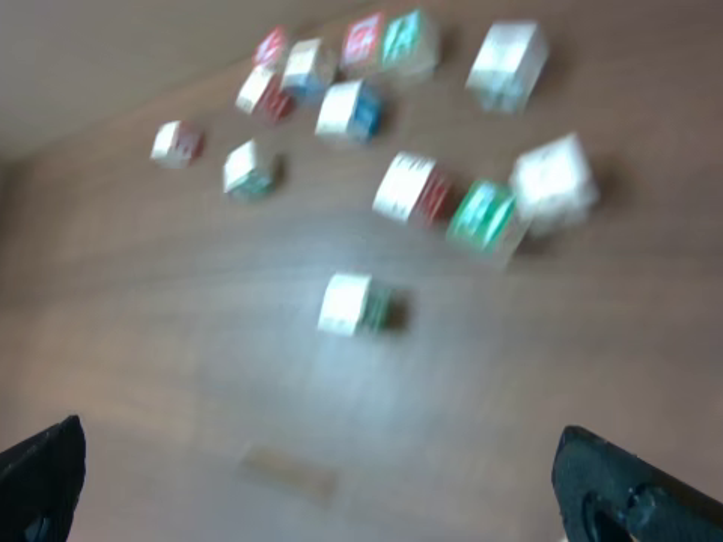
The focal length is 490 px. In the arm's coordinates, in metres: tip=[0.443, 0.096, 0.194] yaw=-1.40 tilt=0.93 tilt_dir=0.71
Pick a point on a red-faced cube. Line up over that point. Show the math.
Red-faced cube: pixel (416, 187)
Spot straight below the gripper: (543, 444)
Error right in the picture ≈ -0.049 m
Error up in the picture ≈ 0.153 m
Picture right, in the arm's axes = (cos(yaw), sin(yaw)) = (cos(-1.40), sin(-1.40)) = (0.170, -0.985)
Picture up, in the arm's axes = (-sin(yaw), cos(yaw)) = (0.985, 0.170)
Move = error right × picture right + error up × picture up = -0.049 × (0.170, -0.985) + 0.153 × (0.985, 0.170) = (0.142, 0.074) m
Target = tip + move = (0.443, 0.096) + (0.142, 0.074) = (0.585, 0.170) m
Distance to move = √(0.142² + 0.074²) = 0.160 m
Lined up already (within 0.02 m)? 0.160 ≥ 0.02, so no
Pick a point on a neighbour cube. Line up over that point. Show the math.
Neighbour cube: pixel (348, 119)
Spot straight below the gripper: (543, 444)
Error right in the picture ≈ -0.099 m
Error up in the picture ≈ 0.225 m
Picture right, in the arm's axes = (cos(yaw), sin(yaw)) = (cos(-1.40), sin(-1.40)) = (0.170, -0.985)
Picture up, in the arm's axes = (-sin(yaw), cos(yaw)) = (0.985, 0.170)
Move = error right × picture right + error up × picture up = -0.099 × (0.170, -0.985) + 0.225 × (0.985, 0.170) = (0.205, 0.136) m
Target = tip + move = (0.443, 0.096) + (0.205, 0.136) = (0.648, 0.232) m
Distance to move = √(0.205² + 0.136²) = 0.246 m
Lined up already (within 0.02 m)? 0.246 ≥ 0.02, so no
